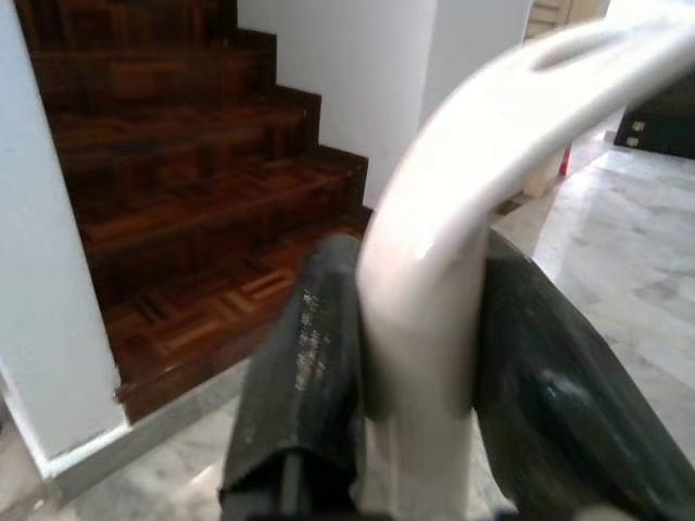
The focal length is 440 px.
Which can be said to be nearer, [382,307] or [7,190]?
[382,307]

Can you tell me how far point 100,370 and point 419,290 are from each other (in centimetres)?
91.4

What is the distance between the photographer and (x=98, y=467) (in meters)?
0.88

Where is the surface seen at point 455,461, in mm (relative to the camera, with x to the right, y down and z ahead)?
(20, 40, 83)

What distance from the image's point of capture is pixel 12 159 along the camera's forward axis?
0.60m

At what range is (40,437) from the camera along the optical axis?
2.606 ft

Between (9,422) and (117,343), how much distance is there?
1.054 ft

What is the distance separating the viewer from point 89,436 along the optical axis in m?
0.85

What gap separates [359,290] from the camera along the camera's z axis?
69 millimetres

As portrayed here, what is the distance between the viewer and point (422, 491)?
0.281 feet

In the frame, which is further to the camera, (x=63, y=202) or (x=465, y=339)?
(x=63, y=202)

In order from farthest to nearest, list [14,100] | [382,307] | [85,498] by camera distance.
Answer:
[85,498] → [14,100] → [382,307]

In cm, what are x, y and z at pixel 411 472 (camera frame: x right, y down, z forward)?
(1.2, 4.2, 8.3)

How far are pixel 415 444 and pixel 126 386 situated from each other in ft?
3.05

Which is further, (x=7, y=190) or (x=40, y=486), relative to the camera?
(x=40, y=486)

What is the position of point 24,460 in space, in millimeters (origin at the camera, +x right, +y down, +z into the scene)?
(-668, 429, 904)

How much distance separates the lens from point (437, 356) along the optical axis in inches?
2.65

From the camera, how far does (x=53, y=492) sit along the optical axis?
839 mm

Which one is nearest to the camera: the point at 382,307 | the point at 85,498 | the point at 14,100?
the point at 382,307

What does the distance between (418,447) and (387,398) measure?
0.044ft

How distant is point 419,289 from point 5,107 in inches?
28.29

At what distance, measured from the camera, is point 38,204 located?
648 mm
